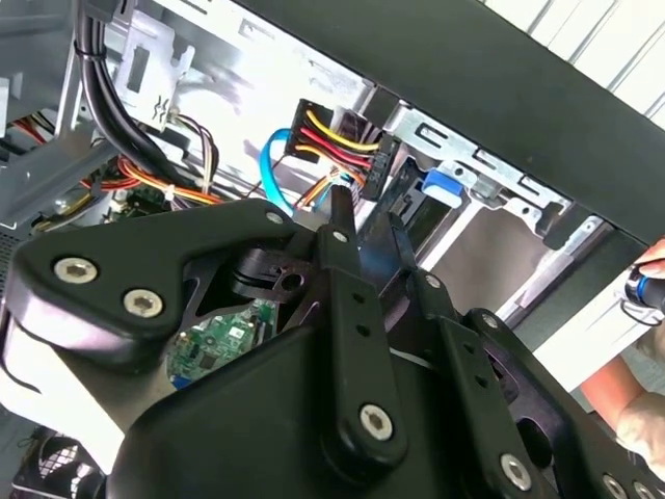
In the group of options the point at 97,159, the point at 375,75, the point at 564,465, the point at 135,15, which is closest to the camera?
the point at 564,465

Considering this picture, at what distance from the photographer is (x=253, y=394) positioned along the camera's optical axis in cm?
6.9

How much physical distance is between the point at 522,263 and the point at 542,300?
0.023 meters

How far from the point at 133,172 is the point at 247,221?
0.163 m

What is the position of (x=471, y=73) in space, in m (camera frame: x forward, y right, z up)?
(0.133, 0.046, 0.057)

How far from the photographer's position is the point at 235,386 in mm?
68

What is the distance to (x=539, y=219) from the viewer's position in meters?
0.176

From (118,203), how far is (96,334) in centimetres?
28.4

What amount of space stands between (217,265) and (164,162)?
16.2cm

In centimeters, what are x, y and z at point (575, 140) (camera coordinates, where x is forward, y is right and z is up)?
(14.3, 8.6, 3.7)

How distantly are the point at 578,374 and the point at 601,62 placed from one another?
32.9 centimetres

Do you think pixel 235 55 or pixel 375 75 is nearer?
pixel 375 75

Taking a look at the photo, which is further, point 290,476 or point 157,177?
point 157,177

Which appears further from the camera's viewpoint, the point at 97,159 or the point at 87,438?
the point at 97,159

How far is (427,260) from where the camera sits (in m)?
0.195

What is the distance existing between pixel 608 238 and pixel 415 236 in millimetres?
78

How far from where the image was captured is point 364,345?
80mm

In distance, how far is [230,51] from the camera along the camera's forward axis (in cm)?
28.6

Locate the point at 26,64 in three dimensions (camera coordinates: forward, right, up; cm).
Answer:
(23.1, -17.4, 10.4)

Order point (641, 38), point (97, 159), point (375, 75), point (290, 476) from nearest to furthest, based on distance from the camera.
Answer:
1. point (290, 476)
2. point (375, 75)
3. point (97, 159)
4. point (641, 38)

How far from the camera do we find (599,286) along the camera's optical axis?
17.5 centimetres

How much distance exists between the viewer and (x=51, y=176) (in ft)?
0.719

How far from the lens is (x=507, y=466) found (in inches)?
2.65
